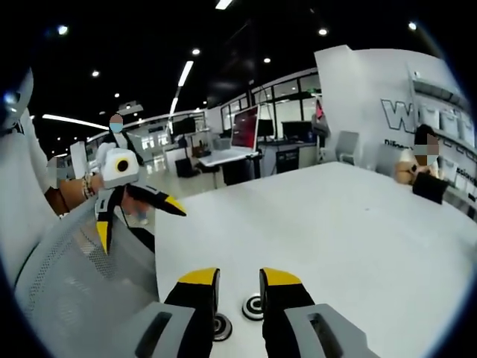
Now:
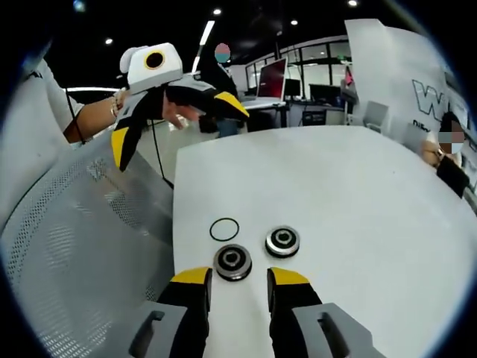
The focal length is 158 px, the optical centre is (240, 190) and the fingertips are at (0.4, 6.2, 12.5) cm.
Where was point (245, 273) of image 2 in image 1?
[228, 334]
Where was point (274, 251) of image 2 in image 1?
[250, 316]
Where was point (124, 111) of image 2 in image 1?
[100, 204]
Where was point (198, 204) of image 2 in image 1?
[181, 265]
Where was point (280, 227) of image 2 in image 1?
[254, 296]
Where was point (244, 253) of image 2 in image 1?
[224, 319]
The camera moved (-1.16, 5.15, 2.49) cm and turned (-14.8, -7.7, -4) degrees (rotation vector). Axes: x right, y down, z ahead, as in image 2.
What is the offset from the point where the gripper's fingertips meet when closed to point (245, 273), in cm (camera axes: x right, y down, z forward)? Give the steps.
Same point in image 1: (228, 334)
Lens distortion: too large to triangulate
Depth ≈ 15.4 cm
Right of the camera ≈ 0.6 cm
Down from the camera ≈ 9.0 cm
Offset = (right, down, depth) − fingertips = (0.6, 9.0, 15.4) − (0.4, 6.2, 12.5) = (0.2, 2.8, 2.9) cm
Would closing now pinch that exact spot? no
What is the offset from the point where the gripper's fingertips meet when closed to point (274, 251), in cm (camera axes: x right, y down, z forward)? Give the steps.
Same point in image 1: (250, 316)
Lens distortion: too large to triangulate
Depth ≈ 17.0 cm
Right of the camera ≈ 4.0 cm
Down from the camera ≈ 7.1 cm
Offset = (right, down, depth) − fingertips = (4.0, 7.1, 17.0) − (0.4, 6.2, 12.5) = (3.6, 0.9, 4.5) cm
Would closing now pinch that exact spot? no
